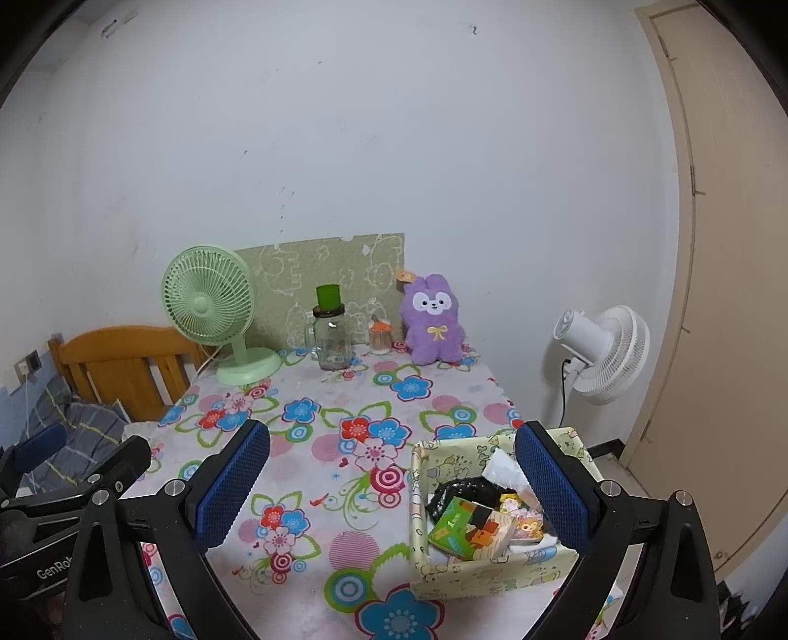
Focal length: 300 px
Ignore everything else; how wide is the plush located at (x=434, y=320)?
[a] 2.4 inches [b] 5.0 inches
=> b
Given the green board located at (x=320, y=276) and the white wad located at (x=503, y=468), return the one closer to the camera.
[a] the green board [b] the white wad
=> b
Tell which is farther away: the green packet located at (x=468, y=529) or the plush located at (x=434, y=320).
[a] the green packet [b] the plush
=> b
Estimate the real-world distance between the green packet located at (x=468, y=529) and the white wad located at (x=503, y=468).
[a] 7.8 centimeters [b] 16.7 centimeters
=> a
